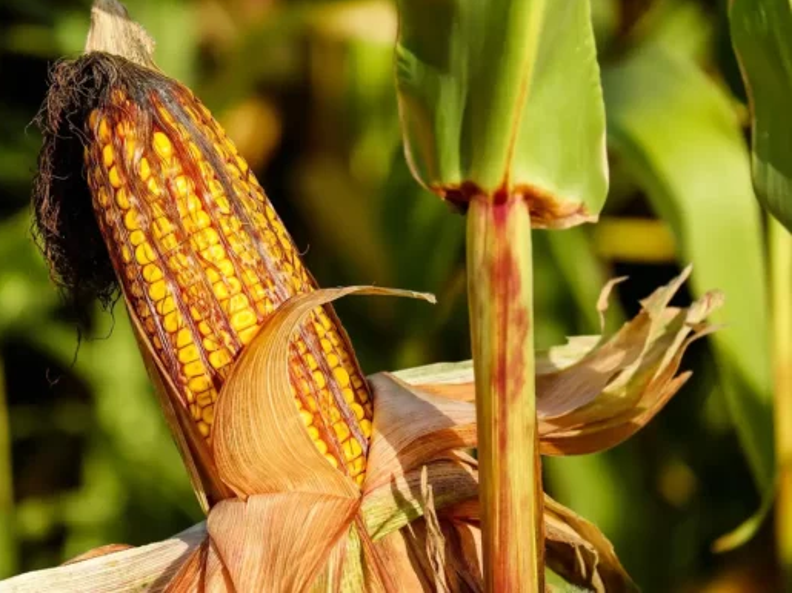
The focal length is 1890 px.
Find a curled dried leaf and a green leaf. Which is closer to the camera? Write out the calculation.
Curled dried leaf: pixel (595, 375), depth ≈ 65.3 cm
Green leaf: pixel (702, 214), depth ≈ 87.2 cm
Depths: 65.3 < 87.2
Closer to the camera: curled dried leaf
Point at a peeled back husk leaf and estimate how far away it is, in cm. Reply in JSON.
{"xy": [272, 412], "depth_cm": 59.9}
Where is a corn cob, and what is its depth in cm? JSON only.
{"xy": [214, 263], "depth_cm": 62.0}
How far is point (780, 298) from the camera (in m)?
0.963
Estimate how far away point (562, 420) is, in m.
0.642
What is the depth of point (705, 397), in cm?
127.1
